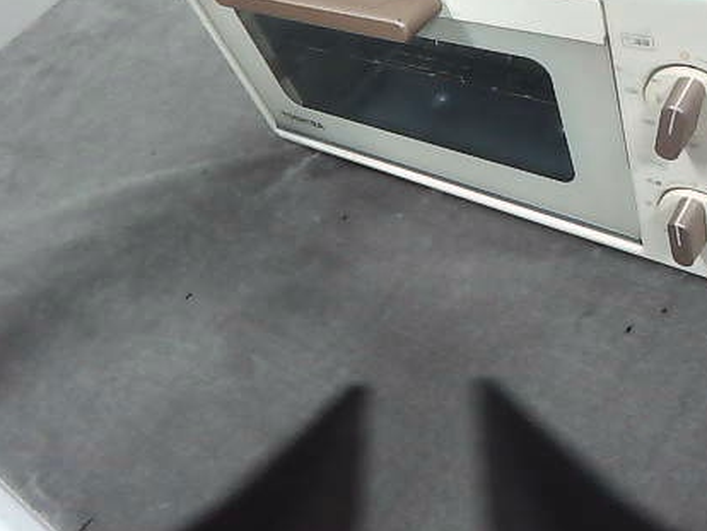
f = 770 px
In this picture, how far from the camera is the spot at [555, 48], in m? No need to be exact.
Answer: It's roughly 0.32 meters from the lens.
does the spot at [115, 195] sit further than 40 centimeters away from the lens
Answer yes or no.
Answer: Yes.
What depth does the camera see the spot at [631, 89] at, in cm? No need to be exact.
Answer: Roughly 30 centimeters.
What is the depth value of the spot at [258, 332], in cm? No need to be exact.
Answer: Around 51 centimeters.
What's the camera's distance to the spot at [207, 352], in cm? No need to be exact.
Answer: That's 52 centimeters.
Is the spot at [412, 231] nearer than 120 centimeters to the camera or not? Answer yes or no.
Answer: Yes.
